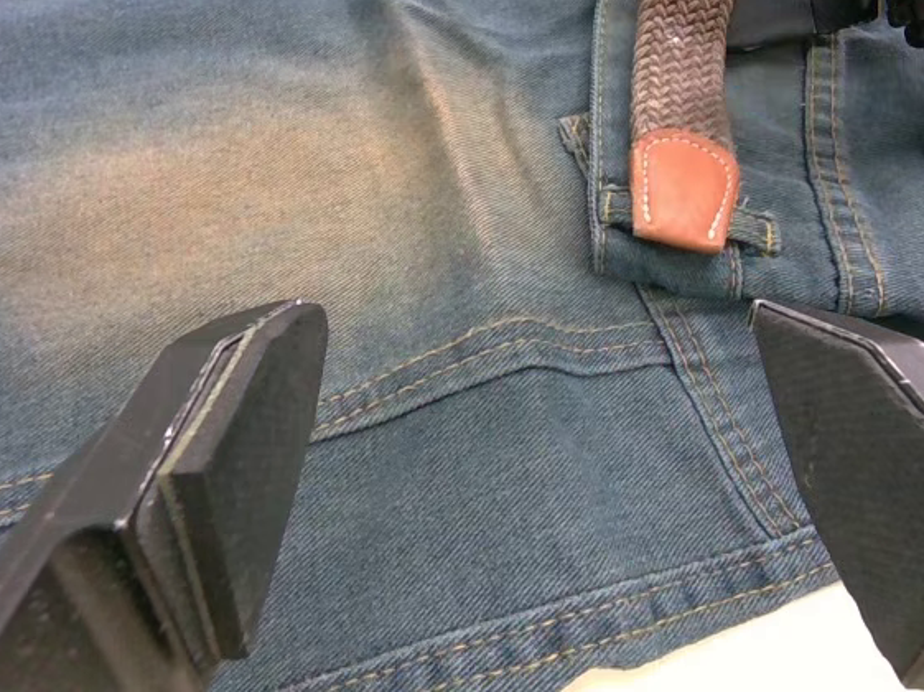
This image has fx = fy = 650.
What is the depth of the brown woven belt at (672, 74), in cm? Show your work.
Actual size ≈ 2.7 cm
Edge pixels: (634, 73), (721, 77)
Size in pixels = √((721 − 634)² + (77 − 73)²) = 87 px
Distance = focal length × actual size ÷ size in pixels = 650 × 2.7 ÷ 87 = 20.2 cm
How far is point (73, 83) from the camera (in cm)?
20.0
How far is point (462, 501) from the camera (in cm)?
15.0
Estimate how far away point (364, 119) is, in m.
0.201
